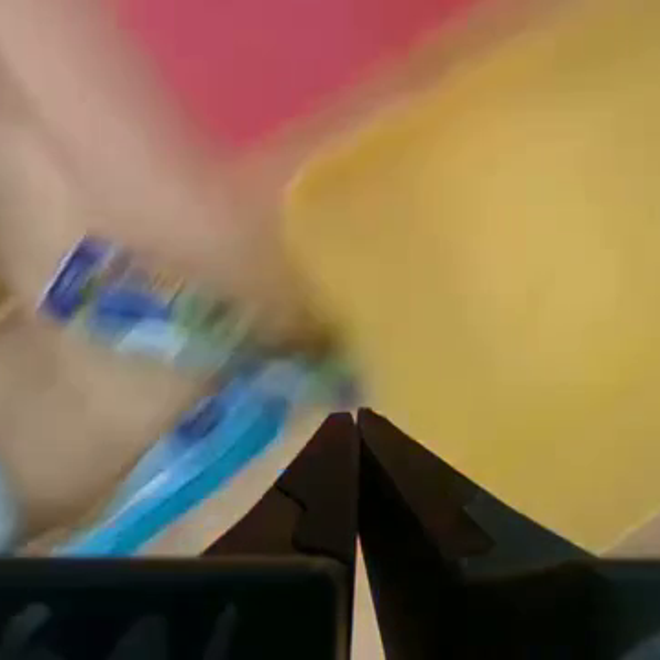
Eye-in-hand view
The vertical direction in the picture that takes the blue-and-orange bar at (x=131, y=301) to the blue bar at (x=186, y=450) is down.
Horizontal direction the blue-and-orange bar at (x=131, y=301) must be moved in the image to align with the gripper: right.
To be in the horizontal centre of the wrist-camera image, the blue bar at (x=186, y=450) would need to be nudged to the right.
